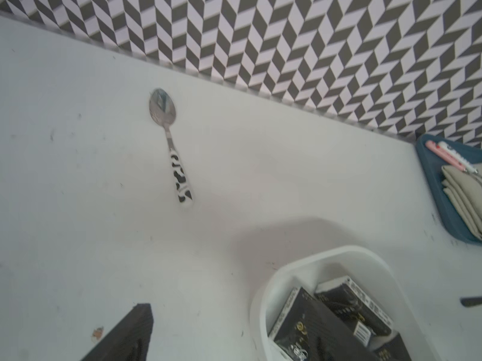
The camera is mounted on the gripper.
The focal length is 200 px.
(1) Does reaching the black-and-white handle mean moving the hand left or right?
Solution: left
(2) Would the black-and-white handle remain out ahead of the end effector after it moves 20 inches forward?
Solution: No
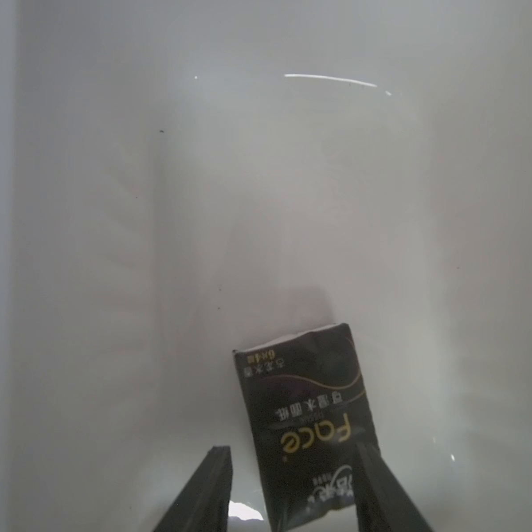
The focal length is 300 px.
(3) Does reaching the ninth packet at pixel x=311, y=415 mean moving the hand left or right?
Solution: right
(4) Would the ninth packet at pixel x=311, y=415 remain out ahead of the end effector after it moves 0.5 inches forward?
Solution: Yes
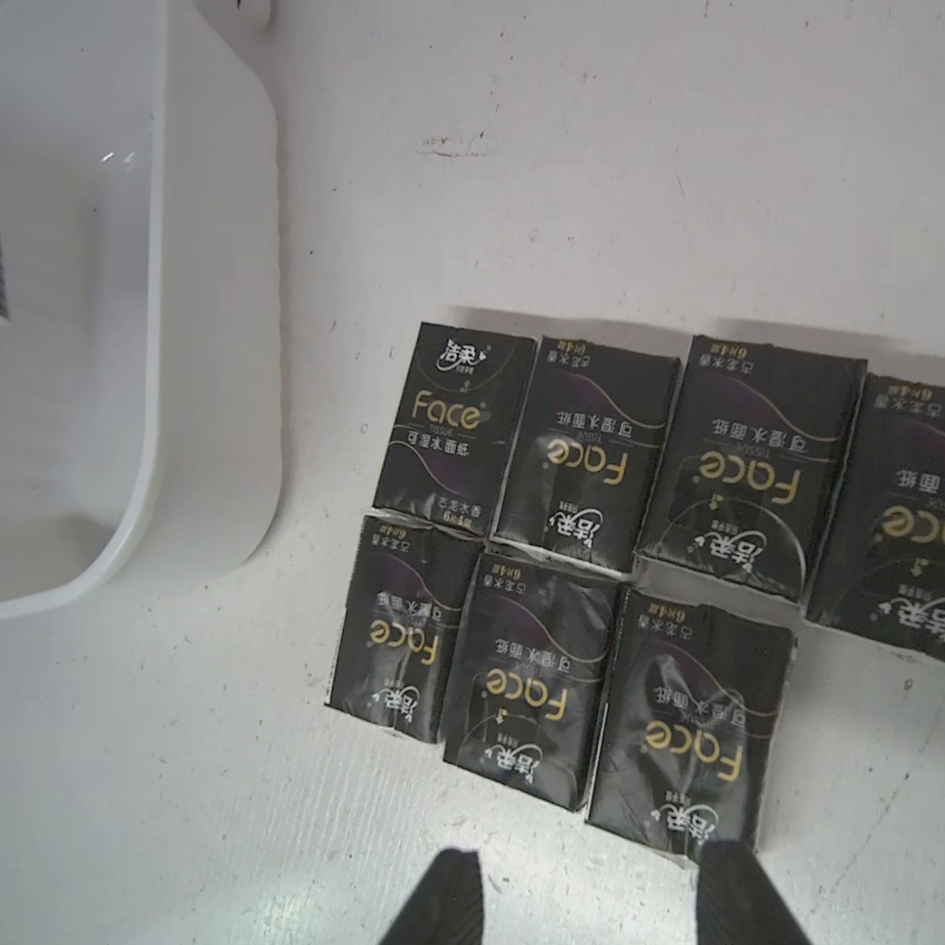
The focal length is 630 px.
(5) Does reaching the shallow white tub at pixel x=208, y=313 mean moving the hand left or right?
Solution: left
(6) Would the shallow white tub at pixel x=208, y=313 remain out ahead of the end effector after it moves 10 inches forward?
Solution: No
